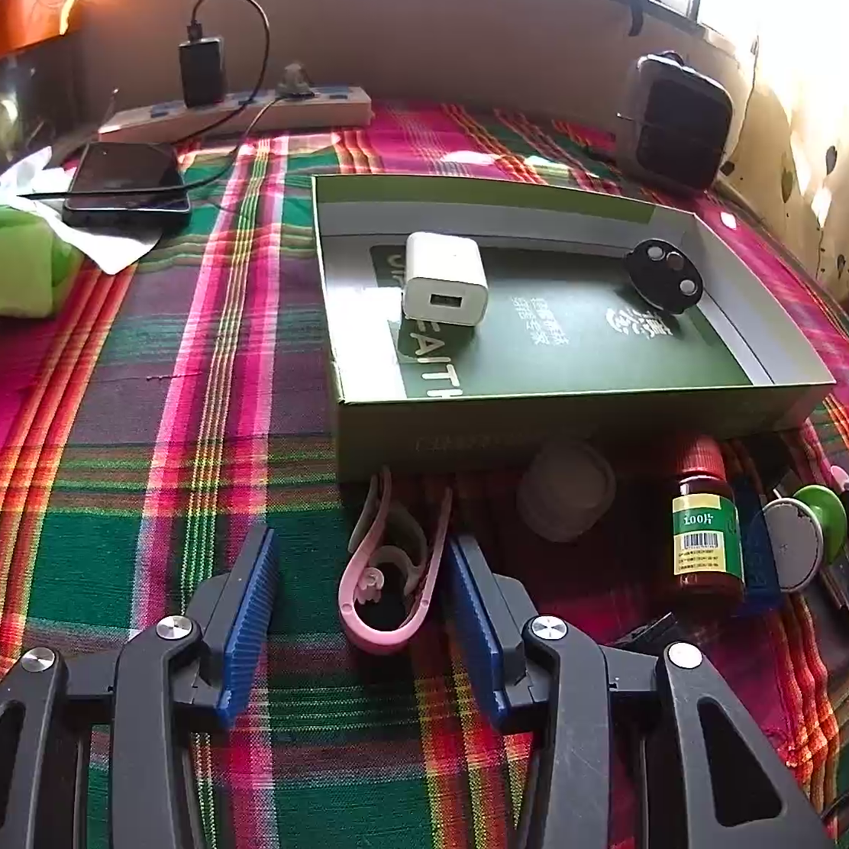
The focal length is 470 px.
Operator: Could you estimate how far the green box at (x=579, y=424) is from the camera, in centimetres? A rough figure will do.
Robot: Depth: 13 centimetres.
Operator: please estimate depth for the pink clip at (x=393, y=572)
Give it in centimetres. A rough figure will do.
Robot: 12 centimetres, roughly.
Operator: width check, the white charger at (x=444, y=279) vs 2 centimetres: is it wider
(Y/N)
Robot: Y
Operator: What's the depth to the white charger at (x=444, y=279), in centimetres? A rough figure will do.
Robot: Somewhere near 17 centimetres.
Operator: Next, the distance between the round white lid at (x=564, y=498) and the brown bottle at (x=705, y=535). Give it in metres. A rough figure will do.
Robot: My estimate is 0.04 metres.
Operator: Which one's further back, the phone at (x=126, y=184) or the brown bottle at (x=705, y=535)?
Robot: The phone.
